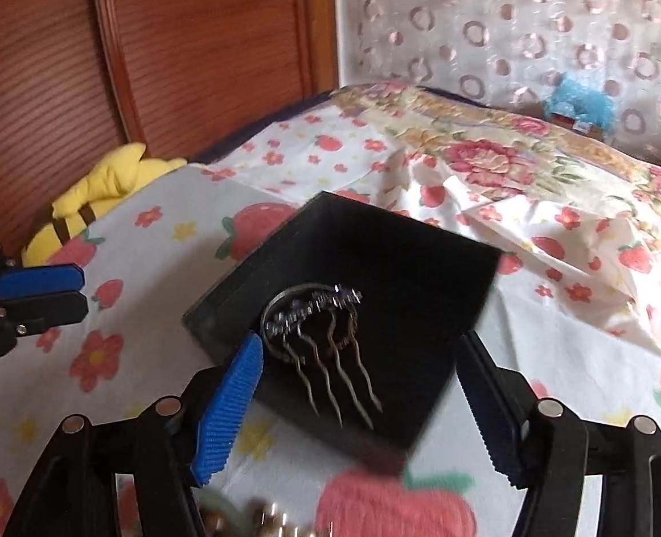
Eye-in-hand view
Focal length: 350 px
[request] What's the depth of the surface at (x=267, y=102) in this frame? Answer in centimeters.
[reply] 108.2cm
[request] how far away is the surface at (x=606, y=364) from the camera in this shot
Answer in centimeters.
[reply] 17.2cm
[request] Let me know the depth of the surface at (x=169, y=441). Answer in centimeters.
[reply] 6.8cm
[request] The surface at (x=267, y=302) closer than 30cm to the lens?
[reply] yes
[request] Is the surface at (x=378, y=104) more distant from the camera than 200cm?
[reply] no
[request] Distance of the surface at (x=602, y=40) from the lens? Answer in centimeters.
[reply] 104.0cm
